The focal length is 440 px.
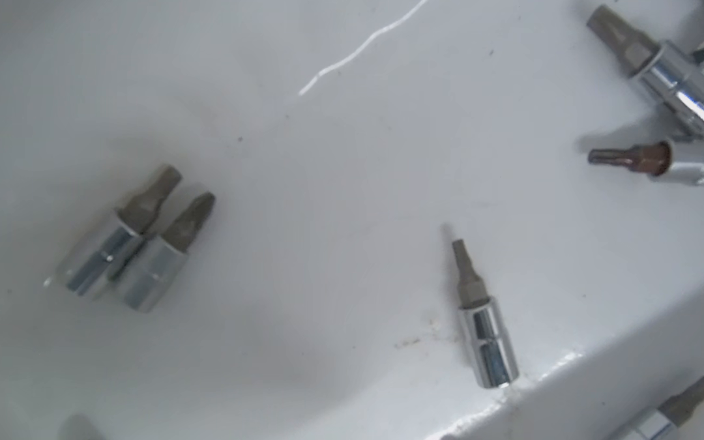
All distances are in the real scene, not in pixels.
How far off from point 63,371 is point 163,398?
0.03 m

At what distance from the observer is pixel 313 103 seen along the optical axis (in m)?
0.11

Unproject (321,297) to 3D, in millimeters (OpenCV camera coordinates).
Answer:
(-8, 20, 115)

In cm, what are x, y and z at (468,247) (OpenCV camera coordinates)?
(3.1, 0.7, 11.6)

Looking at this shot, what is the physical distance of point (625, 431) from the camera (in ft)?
0.40

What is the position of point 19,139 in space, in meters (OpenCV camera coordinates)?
(-0.080, -0.018, 0.109)

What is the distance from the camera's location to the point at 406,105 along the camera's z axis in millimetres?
112

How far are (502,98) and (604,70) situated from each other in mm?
26

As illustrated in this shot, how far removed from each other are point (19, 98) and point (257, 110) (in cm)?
5.6

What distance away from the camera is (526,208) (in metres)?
0.12

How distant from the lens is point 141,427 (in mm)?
116

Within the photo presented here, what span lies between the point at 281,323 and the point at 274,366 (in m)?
0.01

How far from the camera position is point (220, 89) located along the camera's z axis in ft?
0.36

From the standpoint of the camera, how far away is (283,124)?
11.1 cm

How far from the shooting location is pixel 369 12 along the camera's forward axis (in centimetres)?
11.0

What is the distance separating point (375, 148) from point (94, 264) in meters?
0.07

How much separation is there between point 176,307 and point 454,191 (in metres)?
0.08

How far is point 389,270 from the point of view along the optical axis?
11.6 cm
